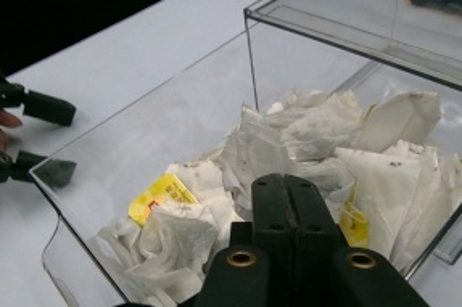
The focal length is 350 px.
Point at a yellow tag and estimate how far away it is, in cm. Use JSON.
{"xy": [168, 188], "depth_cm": 18.4}
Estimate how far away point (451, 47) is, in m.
0.302
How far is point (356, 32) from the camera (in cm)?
16.8
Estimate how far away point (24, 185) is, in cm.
28.7
